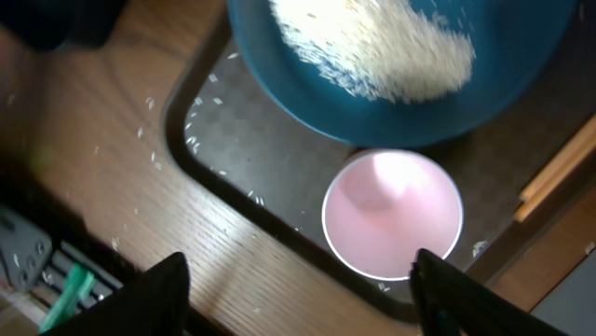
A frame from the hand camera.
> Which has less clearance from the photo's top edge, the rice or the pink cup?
The rice
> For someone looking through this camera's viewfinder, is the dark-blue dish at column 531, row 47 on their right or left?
Right
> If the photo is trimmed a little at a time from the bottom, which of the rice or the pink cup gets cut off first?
The pink cup
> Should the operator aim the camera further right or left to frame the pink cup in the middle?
Right
